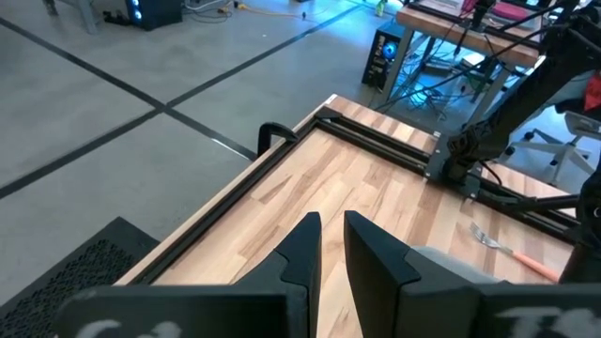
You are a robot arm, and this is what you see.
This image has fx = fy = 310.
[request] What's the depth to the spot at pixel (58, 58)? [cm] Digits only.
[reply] 254.3
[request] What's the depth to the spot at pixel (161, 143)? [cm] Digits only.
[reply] 196.1
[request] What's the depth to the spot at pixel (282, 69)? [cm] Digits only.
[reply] 291.3
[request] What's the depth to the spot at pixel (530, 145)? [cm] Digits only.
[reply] 227.0
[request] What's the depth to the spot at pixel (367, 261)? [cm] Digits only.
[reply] 7.8
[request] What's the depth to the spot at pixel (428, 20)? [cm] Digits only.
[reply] 171.2
